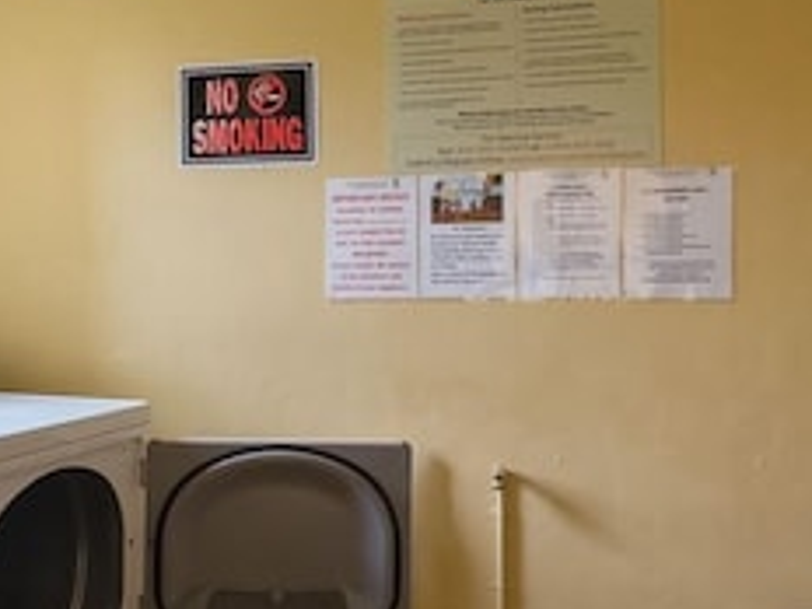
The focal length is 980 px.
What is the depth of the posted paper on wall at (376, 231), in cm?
223.2
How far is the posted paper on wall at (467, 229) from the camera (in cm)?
217.8
